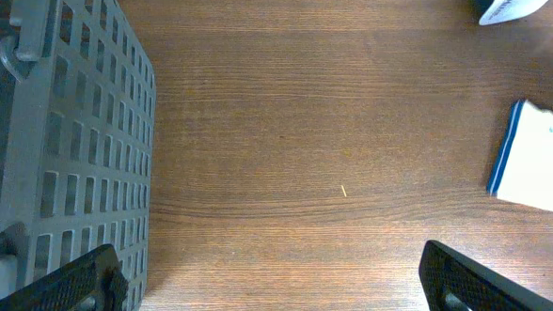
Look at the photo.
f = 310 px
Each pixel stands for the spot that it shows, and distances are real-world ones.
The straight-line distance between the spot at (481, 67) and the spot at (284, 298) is 43.1 cm.
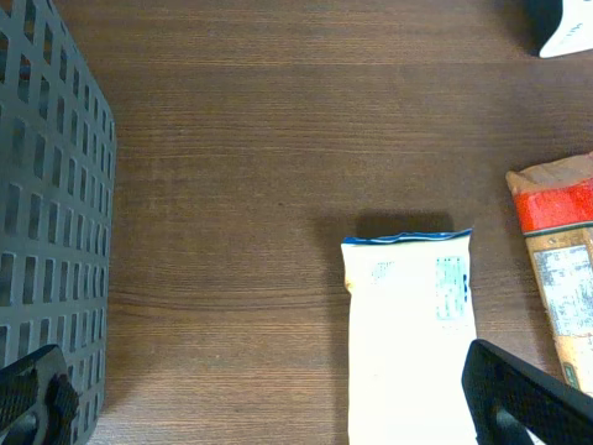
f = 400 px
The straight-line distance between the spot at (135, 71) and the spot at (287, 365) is 36.3 cm.
